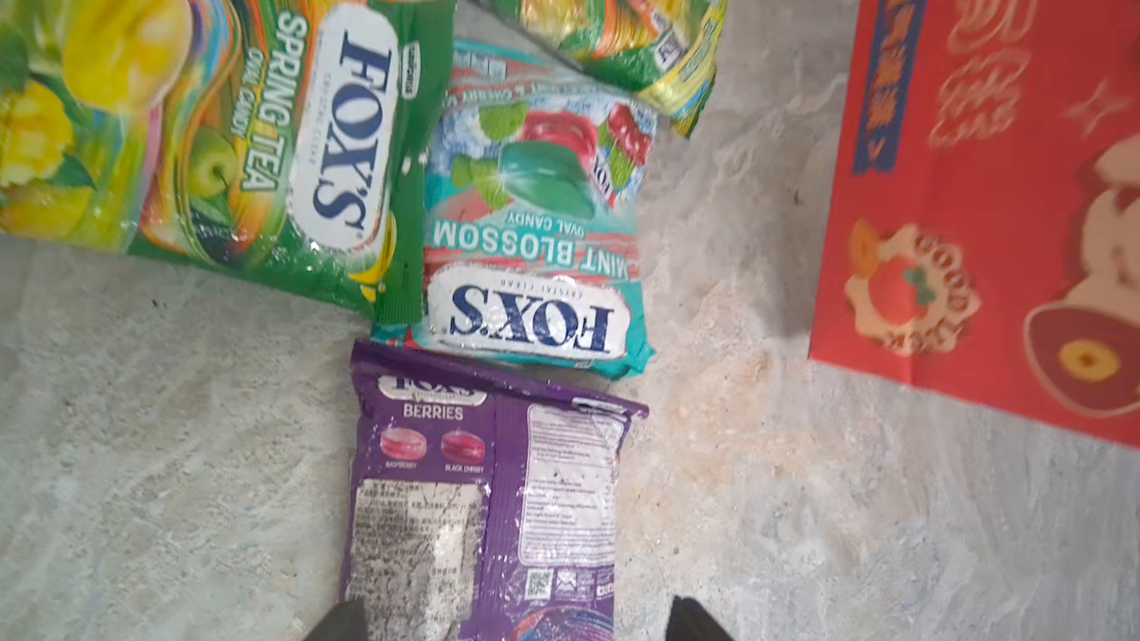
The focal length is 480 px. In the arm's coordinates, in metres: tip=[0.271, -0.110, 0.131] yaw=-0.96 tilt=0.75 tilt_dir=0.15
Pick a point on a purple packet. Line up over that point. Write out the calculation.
Purple packet: at (477, 566)
Spot straight below the gripper: (429, 534)
Error right in the image ≈ 0.018 m
Error up in the image ≈ -0.013 m
Image right, in the arm's axes = (cos(yaw), sin(yaw)) = (cos(-0.96), sin(-0.96)) = (0.574, -0.819)
Image up, in the arm's axes = (-sin(yaw), cos(yaw)) = (0.819, 0.574)
Move = error right × image right + error up × image up = 0.018 × (0.574, -0.819) + (-0.013) × (0.819, 0.574) = (0.000, -0.022) m
Target = tip + move = (0.271, -0.110) + (0.000, -0.022) = (0.271, -0.132) m
Distance to move = √(0.000² + (-0.022)²) = 0.022 m
Already lined up (within 0.02 m)? 0.022 ≥ 0.02, so no
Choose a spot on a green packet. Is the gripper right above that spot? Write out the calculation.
Green packet: at (176, 100)
Spot straight below the gripper: (429, 534)
Error right in the image ≈ -0.094 m
Error up in the image ≈ 0.140 m
Image right, in the arm's axes = (cos(yaw), sin(yaw)) = (cos(-0.96), sin(-0.96)) = (0.574, -0.819)
Image up, in the arm's axes = (-sin(yaw), cos(yaw)) = (0.819, 0.574)
Move = error right × image right + error up × image up = -0.094 × (0.574, -0.819) + 0.140 × (0.819, 0.574) = (0.061, 0.157) m
Target = tip + move = (0.271, -0.110) + (0.061, 0.157) = (0.332, 0.047) m
Distance to move = √(0.061² + 0.157²) = 0.168 m
Lined up (within 0.02 m)? 0.168 ≥ 0.02, so no
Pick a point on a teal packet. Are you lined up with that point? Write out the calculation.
Teal packet: at (538, 154)
Spot straight below the gripper: (429, 534)
Error right in the image ≈ 0.040 m
Error up in the image ≈ 0.146 m
Image right, in the arm's axes = (cos(yaw), sin(yaw)) = (cos(-0.96), sin(-0.96)) = (0.574, -0.819)
Image up, in the arm's axes = (-sin(yaw), cos(yaw)) = (0.819, 0.574)
Move = error right × image right + error up × image up = 0.040 × (0.574, -0.819) + 0.146 × (0.819, 0.574) = (0.143, 0.051) m
Target = tip + move = (0.271, -0.110) + (0.143, 0.051) = (0.414, -0.059) m
Distance to move = √(0.143² + 0.051²) = 0.152 m
Lined up (within 0.02 m)? 0.152 ≥ 0.02, so no
